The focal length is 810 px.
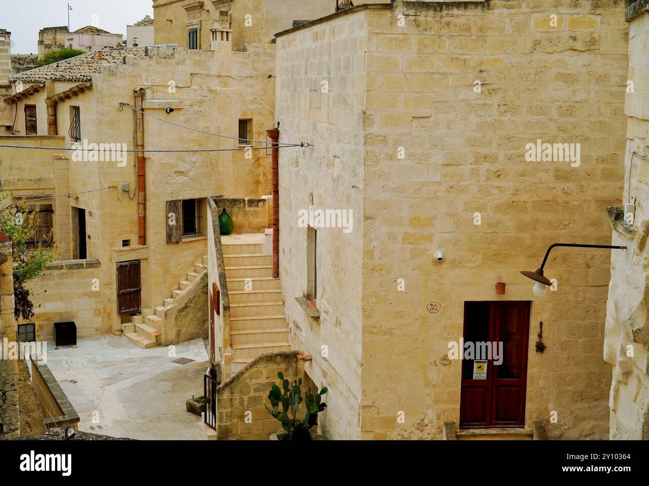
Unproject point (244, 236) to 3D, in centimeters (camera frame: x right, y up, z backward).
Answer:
(-165, 14, -1656)

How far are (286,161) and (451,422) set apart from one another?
5.78 meters

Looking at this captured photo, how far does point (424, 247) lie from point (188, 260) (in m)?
13.3

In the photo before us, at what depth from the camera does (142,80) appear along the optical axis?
2052 cm

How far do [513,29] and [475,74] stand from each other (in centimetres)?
66

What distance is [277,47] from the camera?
45.9 ft

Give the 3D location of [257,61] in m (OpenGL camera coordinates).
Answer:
(-1.86, 5.02, -22.30)

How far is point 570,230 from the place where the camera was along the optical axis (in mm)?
9435

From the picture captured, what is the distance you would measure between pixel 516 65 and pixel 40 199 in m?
15.9

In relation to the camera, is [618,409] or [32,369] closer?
[618,409]

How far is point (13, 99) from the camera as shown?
2521 cm

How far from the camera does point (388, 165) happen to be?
30.2 ft

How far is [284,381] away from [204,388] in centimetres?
348

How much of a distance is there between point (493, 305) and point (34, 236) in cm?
1576

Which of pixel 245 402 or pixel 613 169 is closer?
pixel 613 169

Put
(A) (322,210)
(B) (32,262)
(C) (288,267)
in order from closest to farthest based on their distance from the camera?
(A) (322,210) < (C) (288,267) < (B) (32,262)

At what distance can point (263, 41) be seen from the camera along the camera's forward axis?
22377 mm

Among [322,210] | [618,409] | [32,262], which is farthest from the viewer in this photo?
[32,262]

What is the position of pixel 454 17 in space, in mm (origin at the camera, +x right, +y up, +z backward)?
(1450, 2528, -9006)

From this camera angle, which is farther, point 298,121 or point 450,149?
point 298,121

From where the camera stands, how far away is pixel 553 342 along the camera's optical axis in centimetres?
962

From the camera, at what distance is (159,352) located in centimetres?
1918

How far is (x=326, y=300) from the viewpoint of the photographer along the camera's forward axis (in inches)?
437
